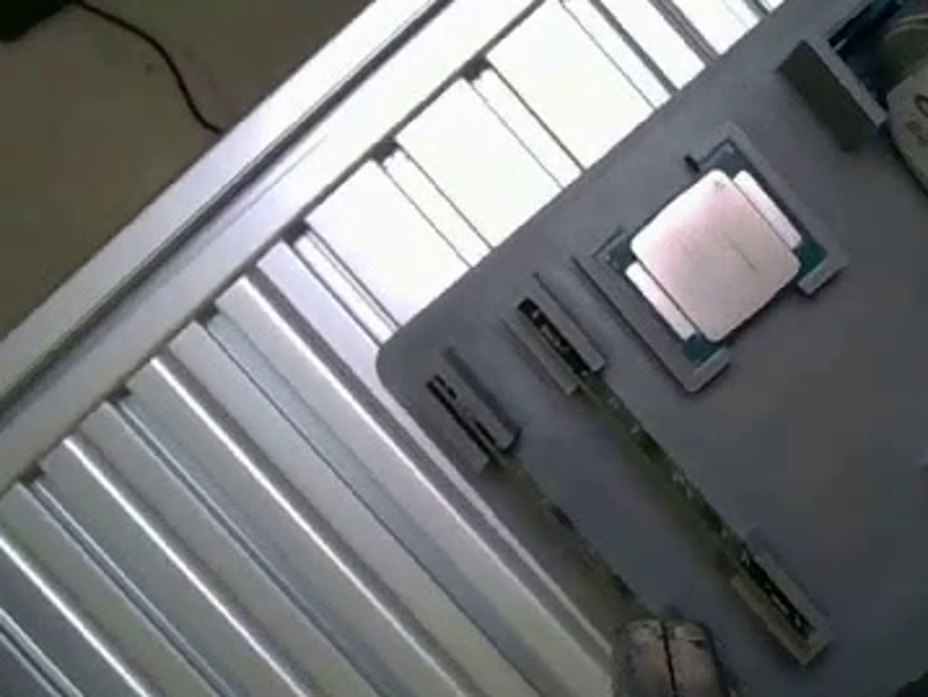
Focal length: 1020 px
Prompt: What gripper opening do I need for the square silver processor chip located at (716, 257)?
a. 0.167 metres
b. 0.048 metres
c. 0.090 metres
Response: b

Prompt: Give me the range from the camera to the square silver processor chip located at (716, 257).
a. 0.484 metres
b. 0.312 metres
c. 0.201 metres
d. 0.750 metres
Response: b

